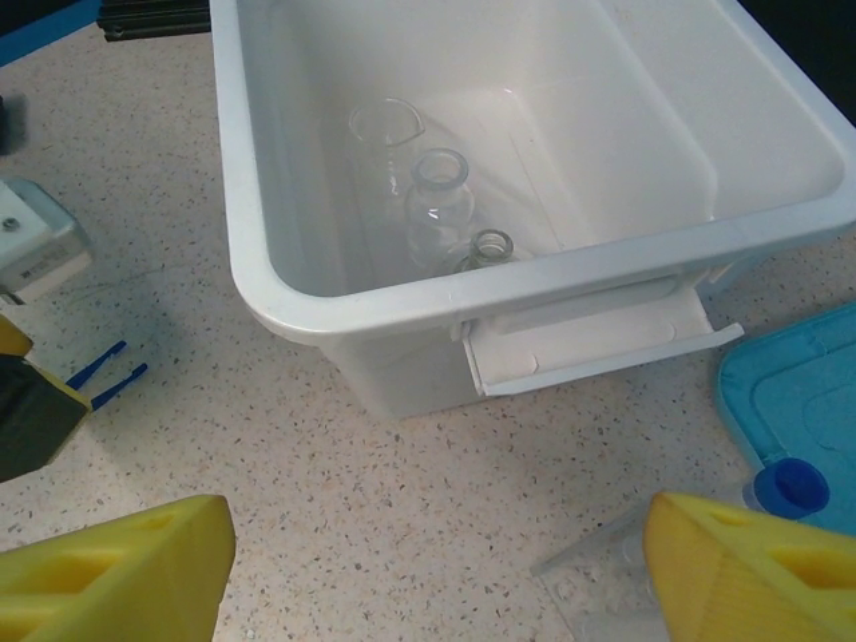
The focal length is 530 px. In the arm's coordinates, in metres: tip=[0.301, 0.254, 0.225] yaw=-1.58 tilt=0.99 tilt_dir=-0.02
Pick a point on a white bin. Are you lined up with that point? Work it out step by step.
White bin: at (649, 143)
Going straight down, the gripper lands at: (431, 594)
Error right in the image ≈ 0.126 m
Error up in the image ≈ 0.224 m
Image right, in the arm's axes = (cos(yaw), sin(yaw)) = (cos(-1.58), sin(-1.58)) = (-0.009, -1.000)
Image up, in the arm's axes = (-sin(yaw), cos(yaw)) = (1.000, -0.009)
Move = error right × image right + error up × image up = 0.126 × (-0.009, -1.000) + 0.224 × (1.000, -0.009) = (0.223, -0.128) m
New position = tip + move = (0.301, 0.254) + (0.223, -0.128) = (0.524, 0.126) m
Distance to move = √(0.223² + (-0.128)²) = 0.257 m
Lined up (within 0.02 m)? 0.257 ≥ 0.02, so no
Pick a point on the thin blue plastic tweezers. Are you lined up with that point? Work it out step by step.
Thin blue plastic tweezers: at (82, 377)
Going straight down, the gripper lands at: (431, 594)
Error right in the image ≈ -0.223 m
Error up in the image ≈ 0.124 m
Image right, in the arm's axes = (cos(yaw), sin(yaw)) = (cos(-1.58), sin(-1.58)) = (-0.009, -1.000)
Image up, in the arm's axes = (-sin(yaw), cos(yaw)) = (1.000, -0.009)
Move = error right × image right + error up × image up = -0.223 × (-0.009, -1.000) + 0.124 × (1.000, -0.009) = (0.126, 0.222) m
New position = tip + move = (0.301, 0.254) + (0.126, 0.222) = (0.427, 0.476) m
Distance to move = √(0.126² + 0.222²) = 0.255 m
Lined up (within 0.02 m)? 0.255 ≥ 0.02, so no
